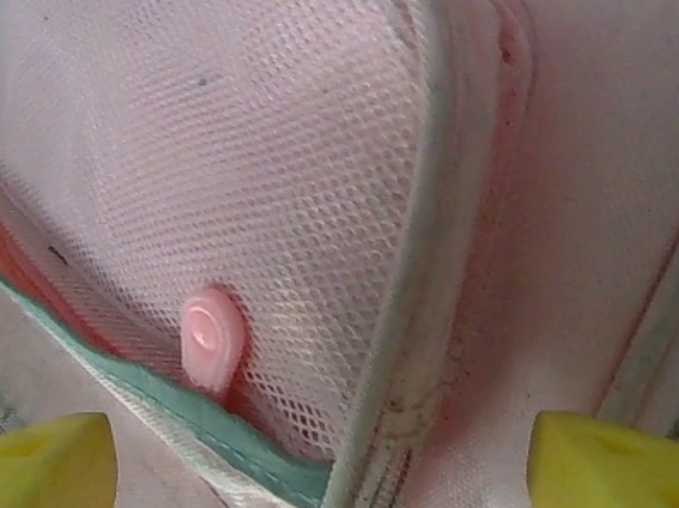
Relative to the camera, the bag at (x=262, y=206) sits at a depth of 4.5 inches.
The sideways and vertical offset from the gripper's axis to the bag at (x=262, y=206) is 0.4 inches left and 0.8 inches up.
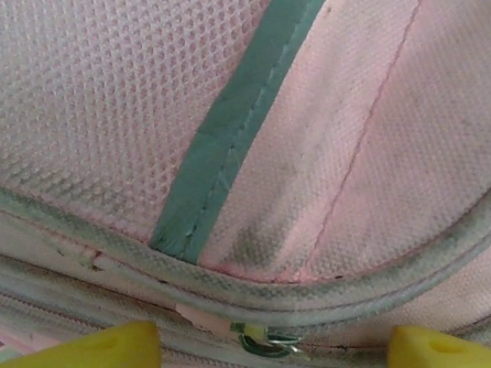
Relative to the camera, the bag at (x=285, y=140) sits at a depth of 3.0 inches.
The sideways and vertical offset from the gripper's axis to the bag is 0.1 inches right and 1.8 inches up.
